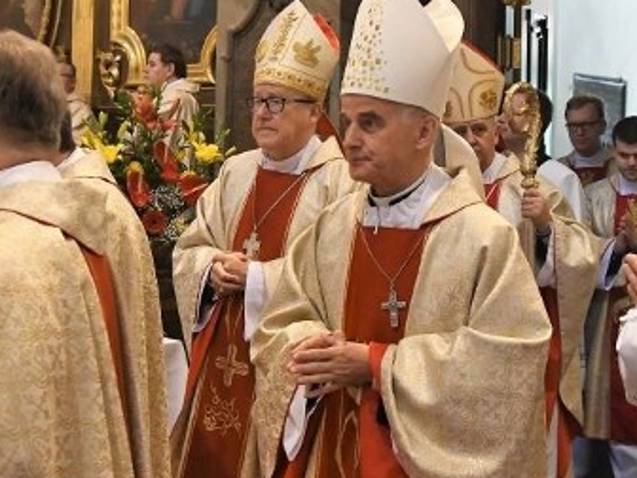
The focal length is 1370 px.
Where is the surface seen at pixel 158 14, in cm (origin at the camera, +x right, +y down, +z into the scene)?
(-109, -153, 934)

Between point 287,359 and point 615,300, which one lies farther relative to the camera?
point 615,300

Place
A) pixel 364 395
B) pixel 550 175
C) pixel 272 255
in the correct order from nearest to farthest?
pixel 364 395
pixel 272 255
pixel 550 175

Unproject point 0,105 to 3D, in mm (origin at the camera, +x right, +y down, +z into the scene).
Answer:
(-550, -232, 2382)

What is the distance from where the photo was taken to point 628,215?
6515 mm

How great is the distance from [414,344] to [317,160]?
151 cm

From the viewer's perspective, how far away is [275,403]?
3.58 m

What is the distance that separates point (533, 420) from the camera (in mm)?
3188

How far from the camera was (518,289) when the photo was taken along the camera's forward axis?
126 inches

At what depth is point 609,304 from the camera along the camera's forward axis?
20.7 feet

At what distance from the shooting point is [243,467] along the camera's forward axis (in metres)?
4.23

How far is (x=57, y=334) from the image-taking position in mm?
2335

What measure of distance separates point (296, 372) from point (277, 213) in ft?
4.62

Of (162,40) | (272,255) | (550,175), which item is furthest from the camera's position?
(162,40)

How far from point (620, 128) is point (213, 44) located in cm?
308

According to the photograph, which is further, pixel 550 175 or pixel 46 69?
pixel 550 175

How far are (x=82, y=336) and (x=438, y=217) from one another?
117 cm

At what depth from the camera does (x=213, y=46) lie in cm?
870

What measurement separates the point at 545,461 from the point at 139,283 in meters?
1.18

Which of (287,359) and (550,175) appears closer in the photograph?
(287,359)

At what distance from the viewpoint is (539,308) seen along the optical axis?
3179mm

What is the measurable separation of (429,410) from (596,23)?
7.99 m

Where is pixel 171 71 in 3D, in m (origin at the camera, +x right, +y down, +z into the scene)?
(-0.87, -0.99, 8.08)
